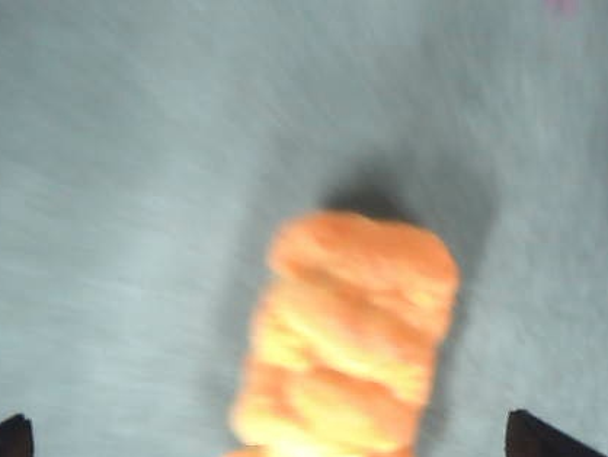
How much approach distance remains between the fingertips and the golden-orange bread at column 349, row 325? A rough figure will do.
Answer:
7 cm more.
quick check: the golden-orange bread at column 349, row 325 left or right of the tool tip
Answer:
That's right.
